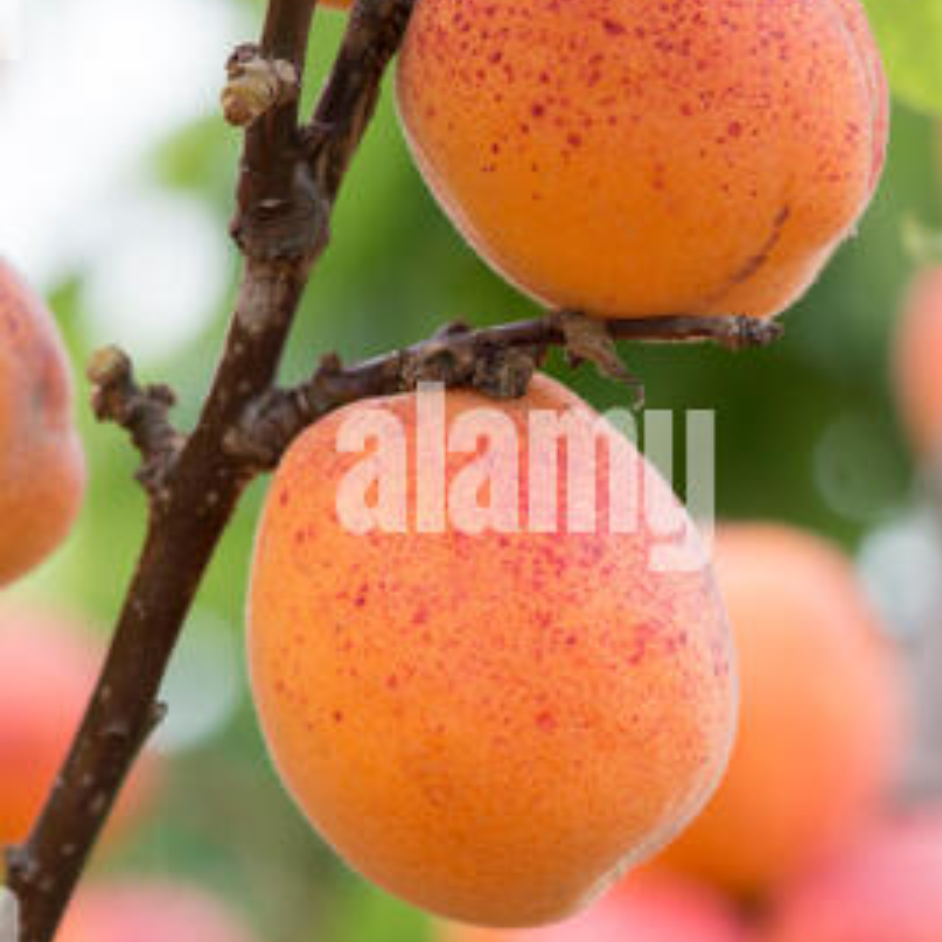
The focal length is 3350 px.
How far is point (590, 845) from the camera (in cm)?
30.9
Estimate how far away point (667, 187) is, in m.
0.303
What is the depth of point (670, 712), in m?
0.310
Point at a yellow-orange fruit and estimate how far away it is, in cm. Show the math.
Position in the image: (488, 653)
Opposite edges: (390, 400), (579, 905)
Apparent size = √((579 − 390)² + (905 − 400)²) = 539 px
Actual size ≈ 5.0 cm
Depth = focal length × actual size ÷ apparent size = 3350 × 5.0 ÷ 539 = 31.1 cm
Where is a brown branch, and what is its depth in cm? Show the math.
Position in the image: (467, 362)
Opposite edges: (229, 439), (775, 327)
Apparent size = √((775 − 229)² + (439 − 327)²) = 557 px
Actual size ≈ 5.3 cm
Depth = focal length × actual size ÷ apparent size = 3350 × 5.3 ÷ 557 = 31.9 cm
